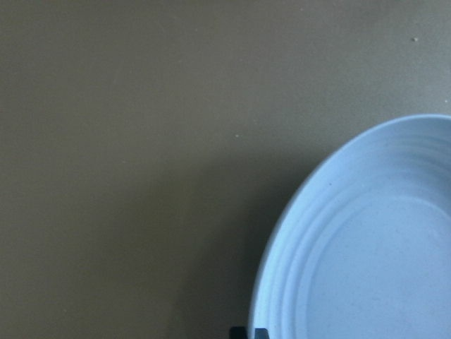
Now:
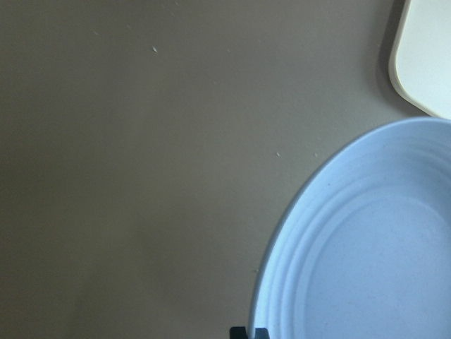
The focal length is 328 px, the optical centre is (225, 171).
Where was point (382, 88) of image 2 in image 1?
out of view
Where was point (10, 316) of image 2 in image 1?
out of view
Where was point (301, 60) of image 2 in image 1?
out of view
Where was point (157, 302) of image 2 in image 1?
out of view
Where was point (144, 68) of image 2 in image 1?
out of view
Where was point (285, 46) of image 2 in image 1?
out of view
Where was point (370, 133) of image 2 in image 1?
moved
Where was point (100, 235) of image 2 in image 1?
out of view
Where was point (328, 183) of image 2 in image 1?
moved
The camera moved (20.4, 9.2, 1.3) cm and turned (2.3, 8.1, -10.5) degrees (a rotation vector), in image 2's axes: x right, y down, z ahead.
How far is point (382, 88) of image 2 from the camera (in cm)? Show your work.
Match in image 1: out of view, so can't triangulate
Estimated depth ≈ 32.1 cm
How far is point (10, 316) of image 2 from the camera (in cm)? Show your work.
Match in image 1: out of view, so can't triangulate
Estimated depth ≈ 19.8 cm
